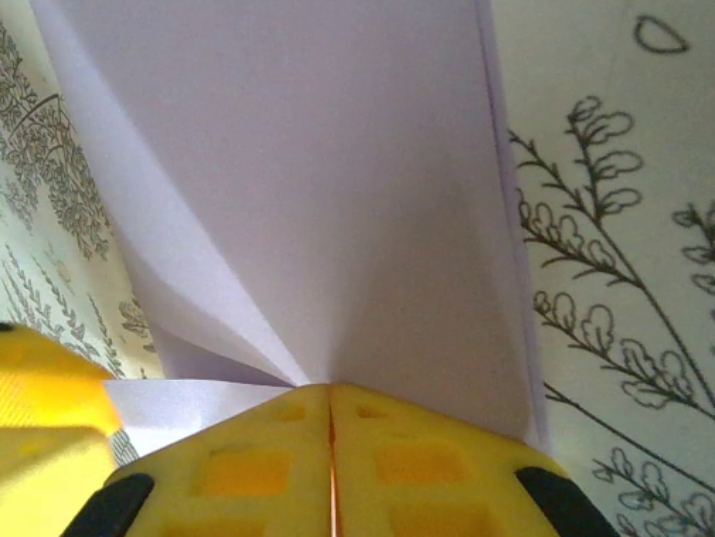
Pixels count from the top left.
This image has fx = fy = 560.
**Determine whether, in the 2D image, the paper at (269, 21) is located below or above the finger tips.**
above

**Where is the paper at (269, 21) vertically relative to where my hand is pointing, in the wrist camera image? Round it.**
up 6 centimetres

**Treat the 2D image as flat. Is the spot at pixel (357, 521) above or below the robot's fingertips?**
below

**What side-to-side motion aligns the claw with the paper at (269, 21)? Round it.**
left 1 centimetre

